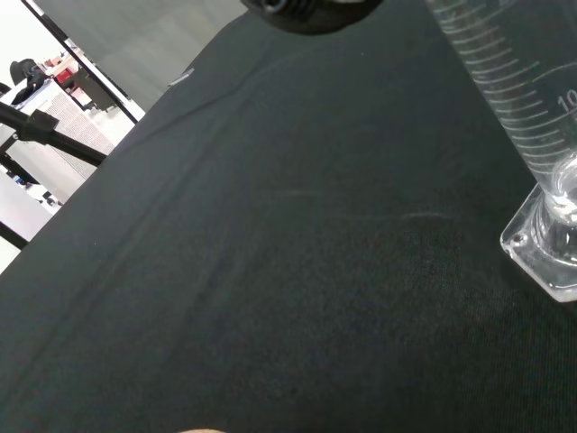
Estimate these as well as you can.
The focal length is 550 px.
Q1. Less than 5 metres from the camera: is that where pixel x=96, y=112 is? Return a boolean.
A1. False

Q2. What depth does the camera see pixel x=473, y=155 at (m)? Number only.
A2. 0.219

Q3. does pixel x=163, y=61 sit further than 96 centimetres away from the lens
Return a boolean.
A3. True

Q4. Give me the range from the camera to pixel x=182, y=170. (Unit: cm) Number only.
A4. 44.8

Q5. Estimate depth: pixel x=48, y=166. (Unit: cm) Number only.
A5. 268.8

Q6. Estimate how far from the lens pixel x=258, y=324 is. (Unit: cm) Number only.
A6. 22.5

